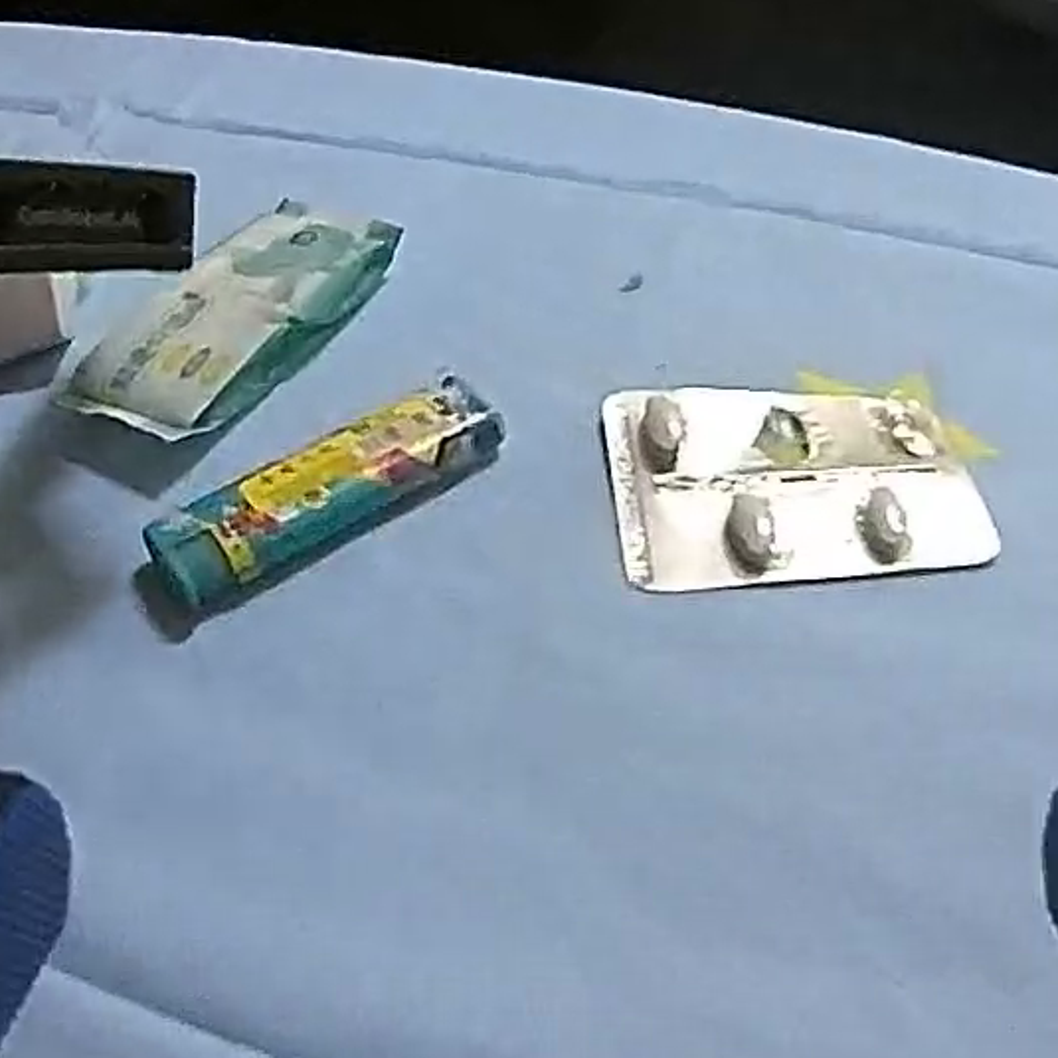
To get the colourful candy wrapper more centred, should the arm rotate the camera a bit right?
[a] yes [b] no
b
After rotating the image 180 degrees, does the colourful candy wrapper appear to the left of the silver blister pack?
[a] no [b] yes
a
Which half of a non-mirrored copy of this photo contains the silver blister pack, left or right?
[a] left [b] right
b
